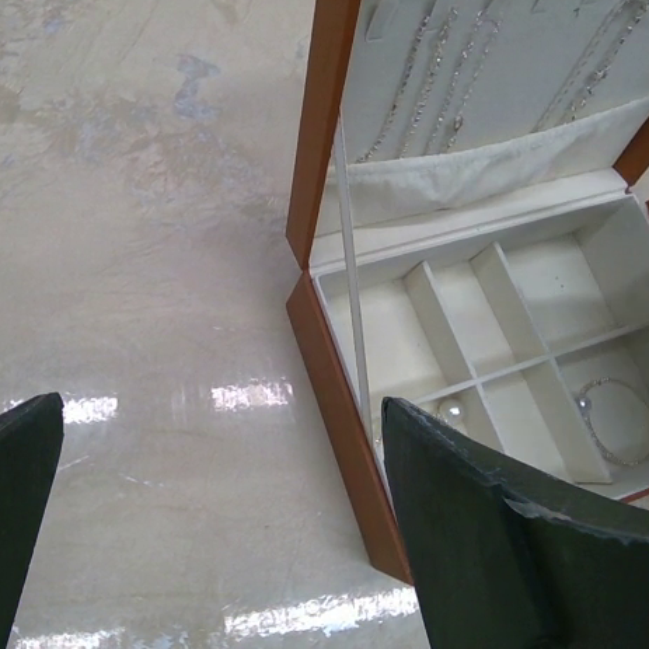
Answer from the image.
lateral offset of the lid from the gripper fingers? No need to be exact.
12 cm to the right
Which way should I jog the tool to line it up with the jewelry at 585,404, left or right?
right
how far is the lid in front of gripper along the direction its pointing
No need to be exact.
17 cm
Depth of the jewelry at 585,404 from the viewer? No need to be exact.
36 cm
